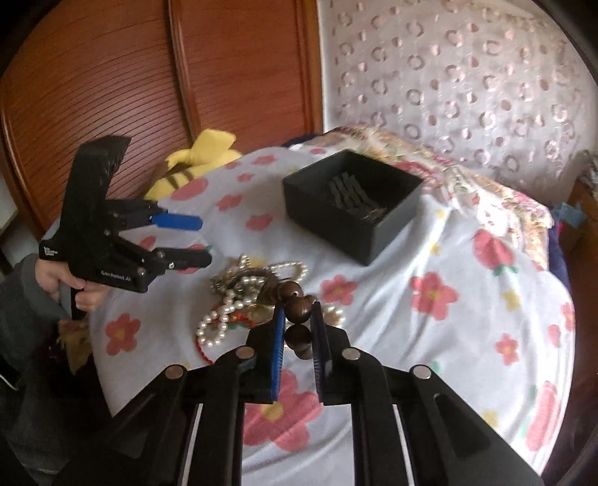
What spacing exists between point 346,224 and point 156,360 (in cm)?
22.9

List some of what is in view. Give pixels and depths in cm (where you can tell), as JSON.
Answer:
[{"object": "wooden headboard wall", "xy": [150, 82], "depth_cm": 52.8}, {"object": "dark brown bead bracelet", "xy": [297, 310]}]

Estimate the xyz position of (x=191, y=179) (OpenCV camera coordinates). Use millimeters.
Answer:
(-333, -228, 644)

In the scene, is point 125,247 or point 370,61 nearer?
point 125,247

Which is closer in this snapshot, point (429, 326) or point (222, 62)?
point (429, 326)

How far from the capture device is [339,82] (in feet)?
5.66

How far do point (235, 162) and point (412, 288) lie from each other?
0.42 meters

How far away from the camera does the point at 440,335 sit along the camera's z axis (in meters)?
0.17

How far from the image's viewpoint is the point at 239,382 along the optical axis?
6.9 centimetres

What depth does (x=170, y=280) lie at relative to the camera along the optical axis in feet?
0.78

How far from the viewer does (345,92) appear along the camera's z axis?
1.77 m

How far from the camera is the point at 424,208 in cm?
28.9

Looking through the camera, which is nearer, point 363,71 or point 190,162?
point 190,162

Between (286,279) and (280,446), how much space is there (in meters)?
0.16

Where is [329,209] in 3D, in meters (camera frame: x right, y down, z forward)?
(0.032, -0.042, 0.226)

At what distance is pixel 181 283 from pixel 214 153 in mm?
569

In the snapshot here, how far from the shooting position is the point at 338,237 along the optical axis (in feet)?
0.79

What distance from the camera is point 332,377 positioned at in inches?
2.82
